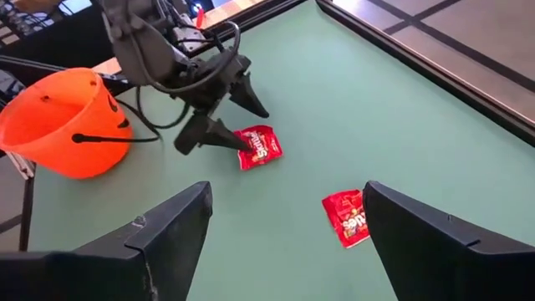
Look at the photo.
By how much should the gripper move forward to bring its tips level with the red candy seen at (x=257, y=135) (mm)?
approximately 347mm

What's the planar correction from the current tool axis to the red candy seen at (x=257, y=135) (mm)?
left by 27mm, down by 81mm

